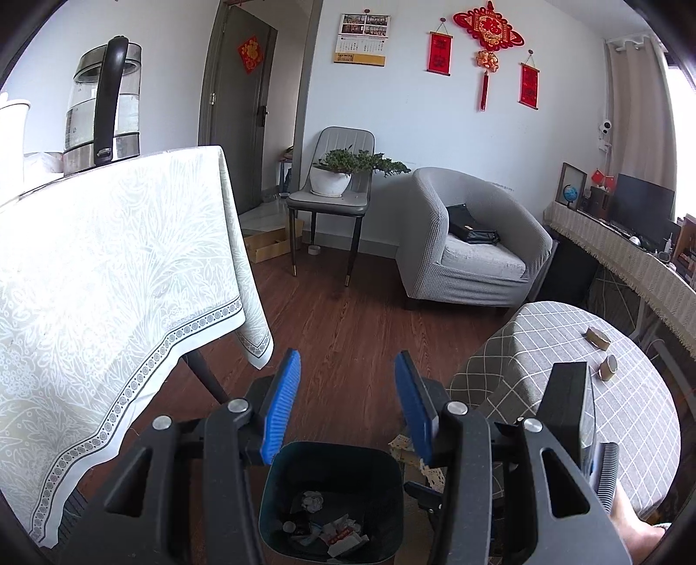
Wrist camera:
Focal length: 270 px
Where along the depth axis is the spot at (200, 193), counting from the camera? 30 centimeters from the camera.
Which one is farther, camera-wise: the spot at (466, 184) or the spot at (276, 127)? The spot at (276, 127) is the more distant one.
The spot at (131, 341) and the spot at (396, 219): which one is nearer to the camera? The spot at (131, 341), by the look of it.
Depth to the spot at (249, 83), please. Roughly 178 centimeters.
